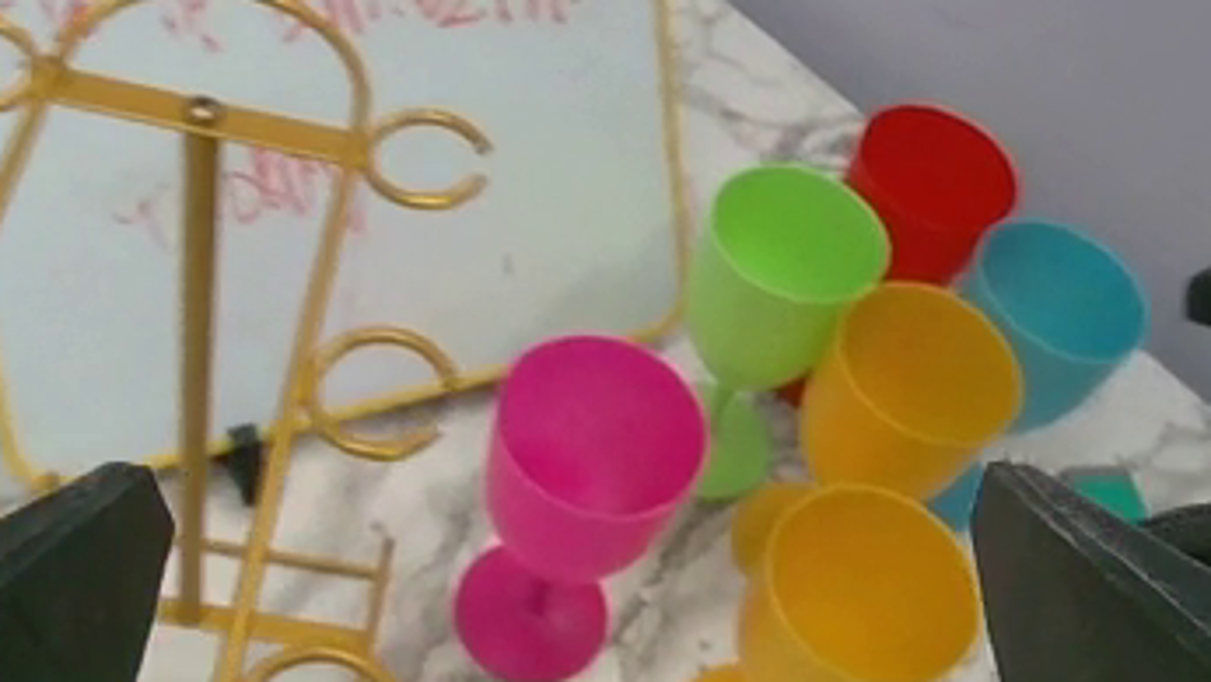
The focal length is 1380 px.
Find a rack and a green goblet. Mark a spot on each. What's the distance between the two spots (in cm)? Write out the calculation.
Rack: at (218, 131), depth ≈ 35.0 cm
Green goblet: at (796, 246), depth ≈ 66.0 cm
Gap in the image plane ≈ 18.5 cm
Depth gap = 66.0 - 35.0 = 31.0 cm
Distance = √(gap in the image plane² + depth gap²) = √(18.5² + 31.0²) = 36.1 cm
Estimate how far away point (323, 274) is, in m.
0.331
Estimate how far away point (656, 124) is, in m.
0.717
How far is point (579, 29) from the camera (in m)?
0.683
